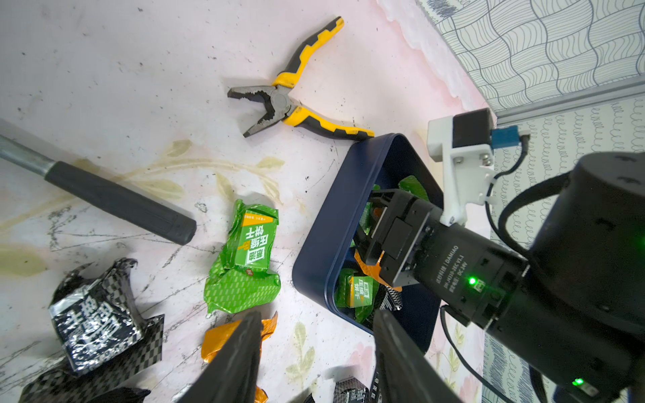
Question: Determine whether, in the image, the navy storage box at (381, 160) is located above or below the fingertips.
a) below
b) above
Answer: b

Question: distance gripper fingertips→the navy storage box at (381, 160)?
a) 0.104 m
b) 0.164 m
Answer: b

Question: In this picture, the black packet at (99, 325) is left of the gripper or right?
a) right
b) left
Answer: b

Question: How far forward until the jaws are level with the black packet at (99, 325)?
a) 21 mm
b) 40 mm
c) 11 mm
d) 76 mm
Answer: a

